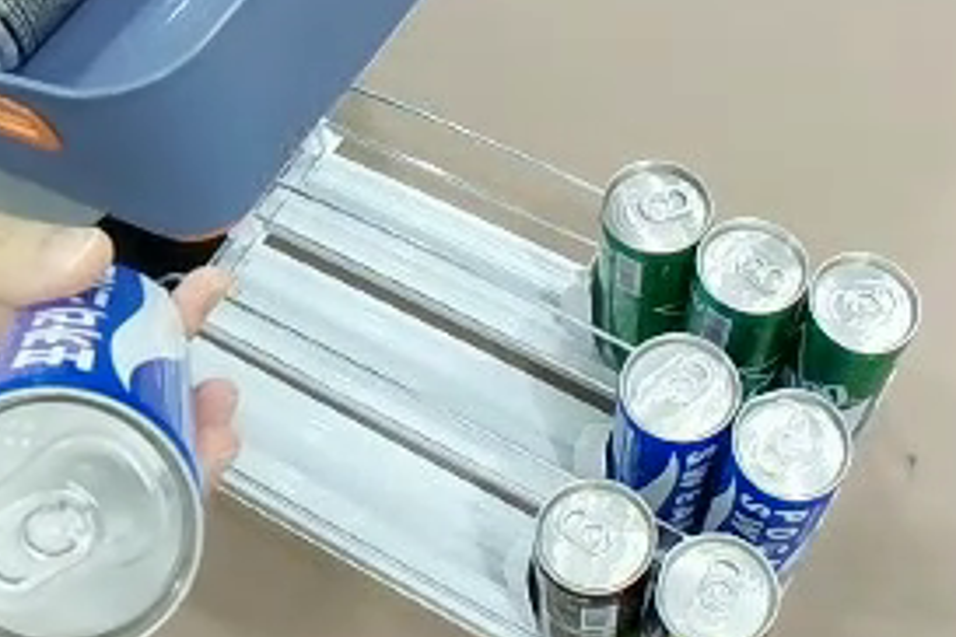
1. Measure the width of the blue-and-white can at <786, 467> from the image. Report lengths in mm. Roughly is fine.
49
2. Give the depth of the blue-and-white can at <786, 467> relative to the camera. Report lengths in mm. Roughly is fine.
505
